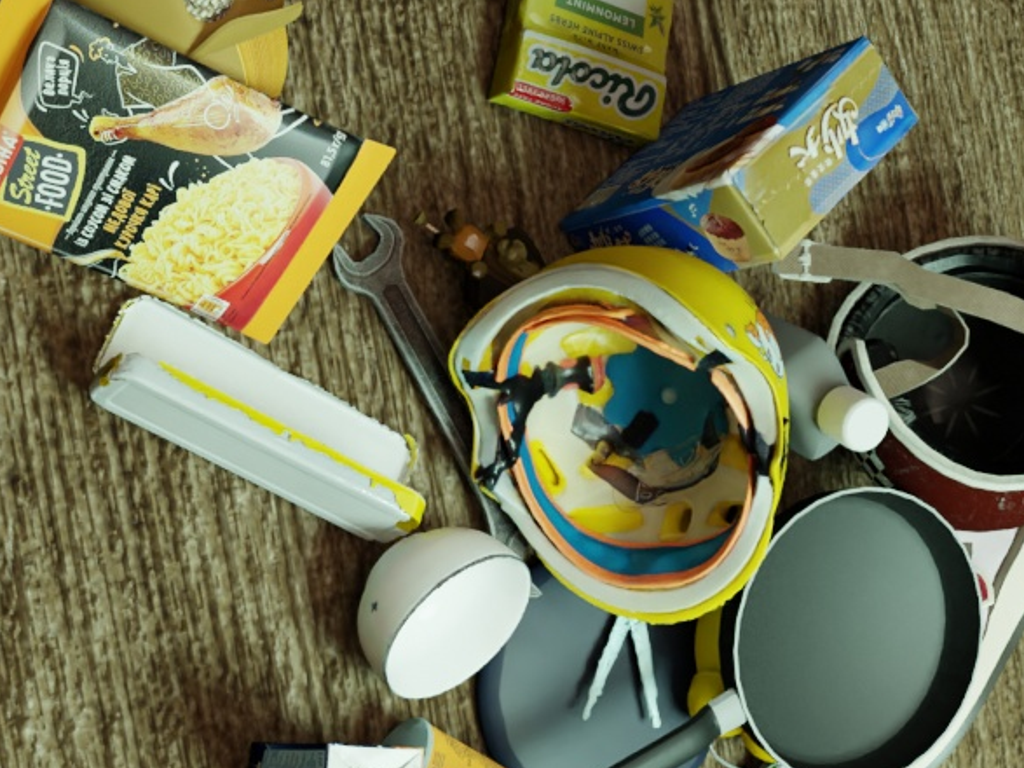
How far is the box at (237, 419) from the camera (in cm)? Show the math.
Opposite edges: (105, 341), (425, 502)
Real size ~ 21.5 cm
Size in the image = sqrt((425 - 105)**2 + (502 - 341)**2) = 358 px
Focal length ~ 1600 px
Depth = focal length * real size / size in the image = 1600 * 21.5 / 358 = 96.1 cm
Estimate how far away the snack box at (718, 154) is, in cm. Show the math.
Opposite edges: (641, 245), (867, 39)
Real size ~ 20.5 cm
Size in the image = sqrt((867 - 641)**2 + (245 - 39)**2) = 306 px
Depth = focal length * real size / size in the image = 1600 * 20.5 / 306 = 107.2 cm
